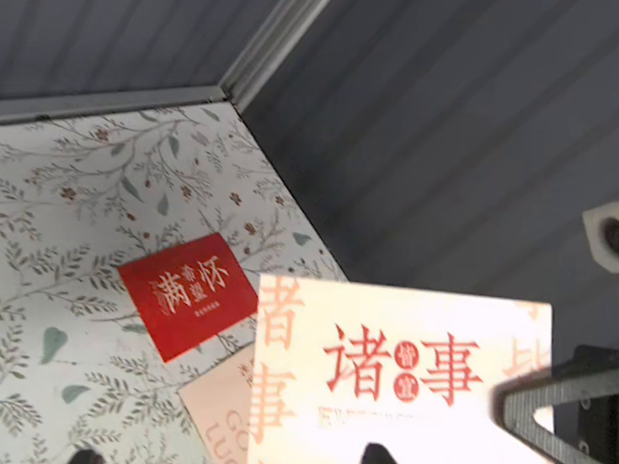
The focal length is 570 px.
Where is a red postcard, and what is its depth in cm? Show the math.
Pixel: (194, 294)
Edges: (170, 247), (214, 335)
Size in pixels = √((214 − 170)² + (335 − 247)²) = 98 px
True size ≈ 9.1 cm
Depth = focal length × true size ÷ size in pixels = 570 × 9.1 ÷ 98 = 52.9 cm
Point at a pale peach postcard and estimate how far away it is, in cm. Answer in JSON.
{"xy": [380, 365], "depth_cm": 25.9}
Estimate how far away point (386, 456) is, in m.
0.09
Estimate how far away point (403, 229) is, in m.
0.71
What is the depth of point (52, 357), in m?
0.44
